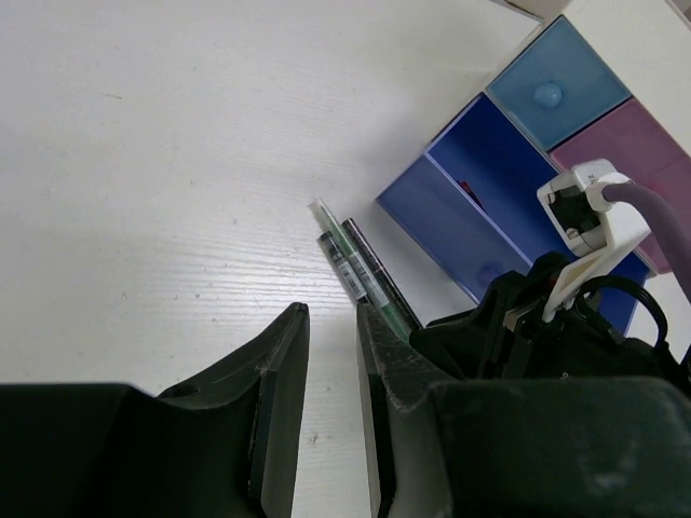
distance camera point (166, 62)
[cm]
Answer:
32.8 centimeters
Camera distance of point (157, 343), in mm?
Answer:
263 millimeters
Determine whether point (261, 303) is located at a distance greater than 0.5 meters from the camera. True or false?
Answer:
False
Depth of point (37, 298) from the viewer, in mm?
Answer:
245 millimeters
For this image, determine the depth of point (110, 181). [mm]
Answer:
282 millimeters
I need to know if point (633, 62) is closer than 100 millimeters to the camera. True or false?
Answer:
False
